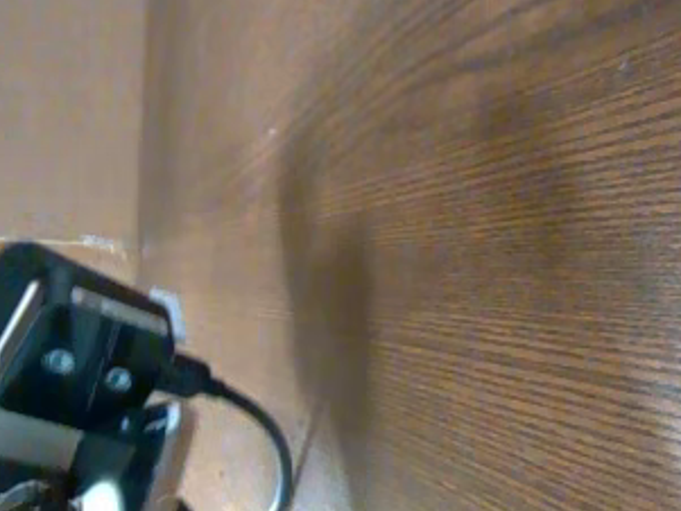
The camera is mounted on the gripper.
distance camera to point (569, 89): 15.4 centimetres.
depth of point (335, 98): 29.3 centimetres.
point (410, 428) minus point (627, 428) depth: 8.5 centimetres.
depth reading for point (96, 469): 22.0 centimetres.
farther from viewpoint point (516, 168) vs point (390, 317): Point (390, 317).
